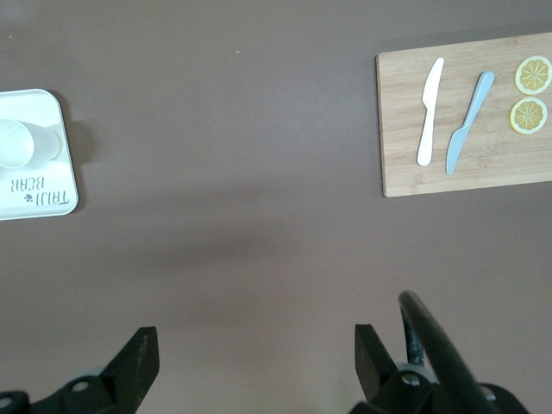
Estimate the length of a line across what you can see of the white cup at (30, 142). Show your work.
Physical span ≈ 6.1 cm
Endpoints: (30, 123), (30, 162)
Span in the image = 162 - 123 = 39 px
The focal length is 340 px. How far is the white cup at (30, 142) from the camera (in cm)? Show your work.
Depth = focal length × physical span / span in the image = 340 × 6.1 / 39 = 53.2 cm
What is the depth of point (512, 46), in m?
0.532
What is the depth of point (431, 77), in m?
0.541
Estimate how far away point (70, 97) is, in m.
0.577
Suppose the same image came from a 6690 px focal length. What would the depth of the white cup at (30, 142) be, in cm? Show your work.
Depth = focal length × physical span / span in the image = 6690 × 6.1 / 39 = 1046.4 cm
